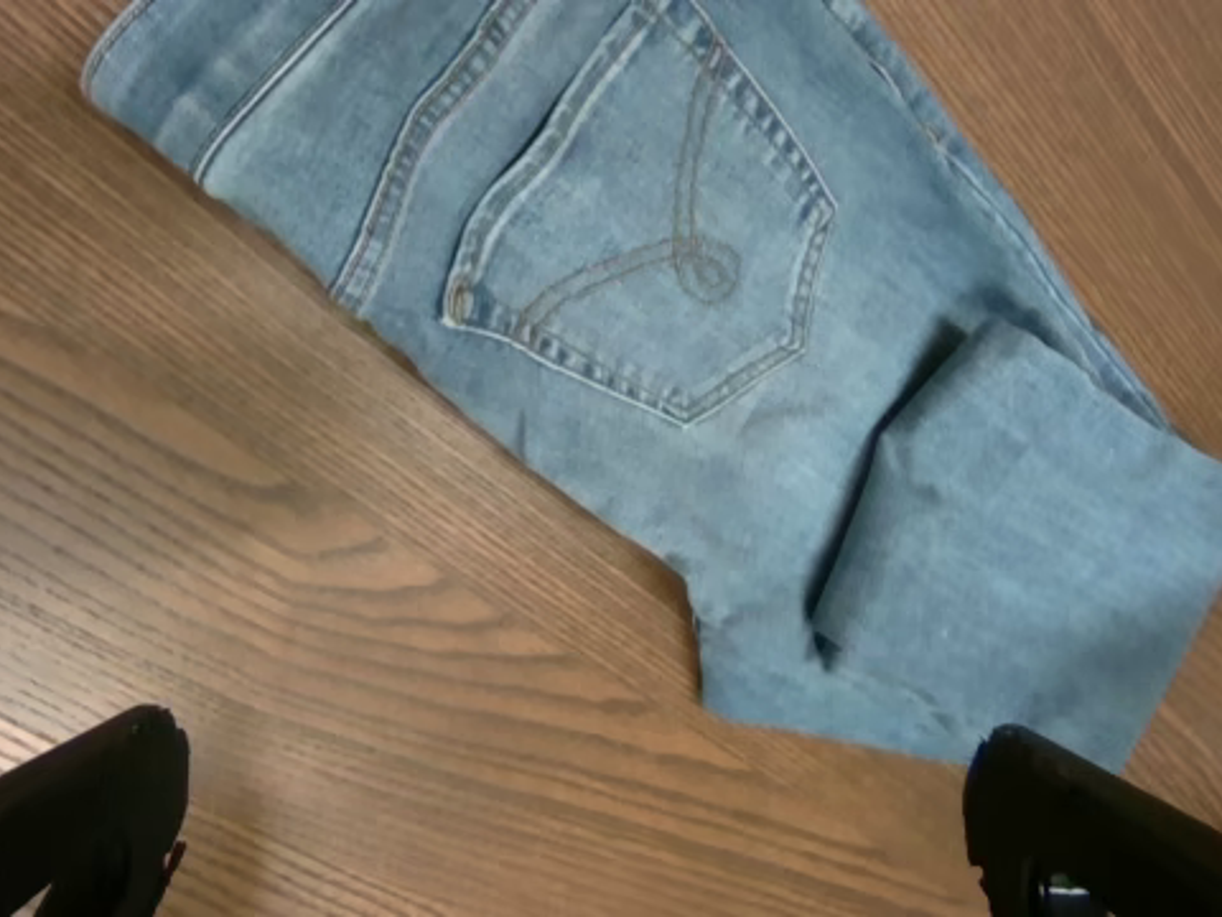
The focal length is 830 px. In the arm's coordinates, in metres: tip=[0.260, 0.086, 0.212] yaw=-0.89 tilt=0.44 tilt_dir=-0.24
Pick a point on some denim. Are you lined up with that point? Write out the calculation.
Denim: at (645, 205)
Going straight down, the gripper lands at: (363, 442)
Error right in the image ≈ 0.109 m
Error up in the image ≈ 0.088 m
Image right, in the arm's axes = (cos(yaw), sin(yaw)) = (cos(-0.89), sin(-0.89)) = (0.629, -0.777)
Image up, in the arm's axes = (-sin(yaw), cos(yaw)) = (0.777, 0.629)
Move = error right × image right + error up × image up = 0.109 × (0.629, -0.777) + 0.088 × (0.777, 0.629) = (0.137, -0.029) m
New position = tip + move = (0.260, 0.086) + (0.137, -0.029) = (0.397, 0.057) m
Length of the move = √(0.137² + (-0.029)²) = 0.140 m
Lined up (within 0.02 m)? 0.140 ≥ 0.02, so no
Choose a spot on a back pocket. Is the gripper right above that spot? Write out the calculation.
Back pocket: at (635, 268)
Going straight down, the gripper lands at: (363, 442)
Error right in the image ≈ 0.105 m
Error up in the image ≈ 0.064 m
Image right, in the arm's axes = (cos(yaw), sin(yaw)) = (cos(-0.89), sin(-0.89)) = (0.629, -0.777)
Image up, in the arm's axes = (-sin(yaw), cos(yaw)) = (0.777, 0.629)
Move = error right × image right + error up × image up = 0.105 × (0.629, -0.777) + 0.064 × (0.777, 0.629) = (0.116, -0.041) m
New position = tip + move = (0.260, 0.086) + (0.116, -0.041) = (0.376, 0.045) m
Length of the move = √(0.116² + (-0.041)²) = 0.123 m
Lined up (within 0.02 m)? 0.123 ≥ 0.02, so no
